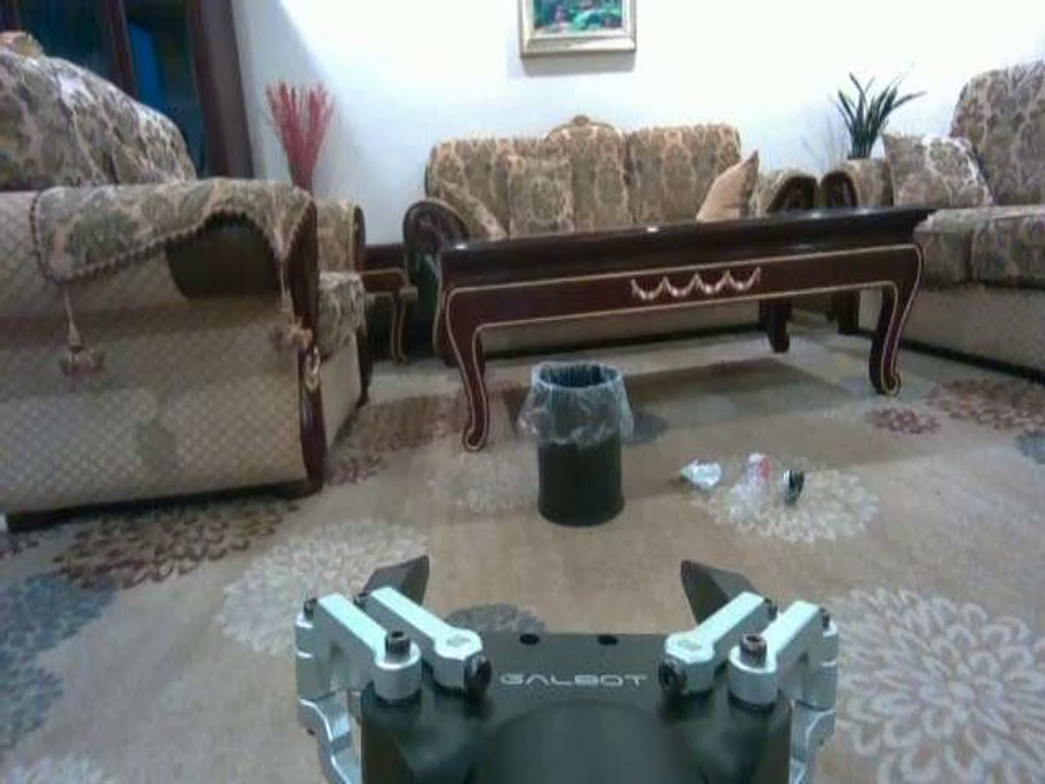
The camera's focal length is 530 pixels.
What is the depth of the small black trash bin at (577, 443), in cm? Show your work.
Real size ≈ 21.2 cm
Edge pixels: (536, 443), (624, 443)
Size in pixels = 624 - 536 = 88 px
Distance from the camera = focal length × real size / size in pixels = 530 × 21.2 / 88 = 127.7 cm
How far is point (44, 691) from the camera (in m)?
0.901
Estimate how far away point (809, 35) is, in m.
3.631
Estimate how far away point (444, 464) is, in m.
1.649
